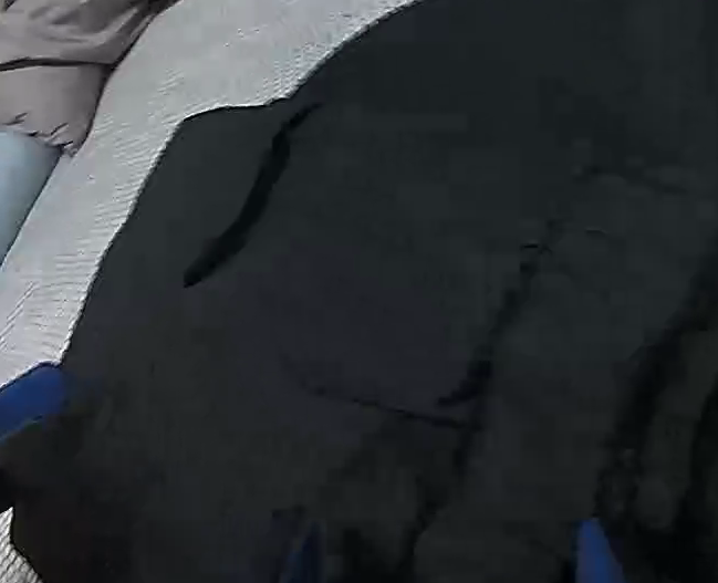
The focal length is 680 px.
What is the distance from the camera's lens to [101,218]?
61.9 cm

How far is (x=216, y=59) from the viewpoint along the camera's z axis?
62.3 centimetres

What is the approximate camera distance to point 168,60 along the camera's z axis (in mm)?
744

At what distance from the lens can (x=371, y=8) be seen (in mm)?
437

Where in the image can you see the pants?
(470,261)

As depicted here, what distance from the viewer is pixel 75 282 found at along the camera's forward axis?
0.582m

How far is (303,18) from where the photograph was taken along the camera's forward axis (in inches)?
20.60
